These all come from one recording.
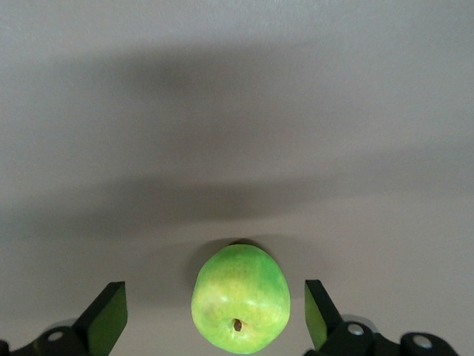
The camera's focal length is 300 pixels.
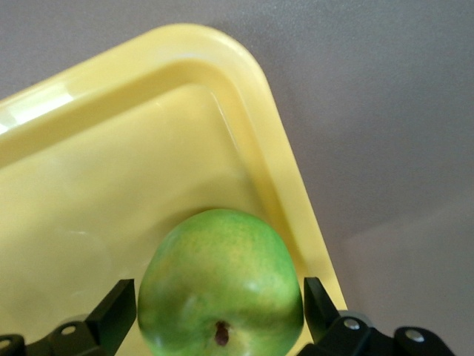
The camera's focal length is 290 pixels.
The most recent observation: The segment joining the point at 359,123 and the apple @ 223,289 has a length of 4.7 inches.
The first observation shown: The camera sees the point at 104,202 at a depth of 10.2 inches.
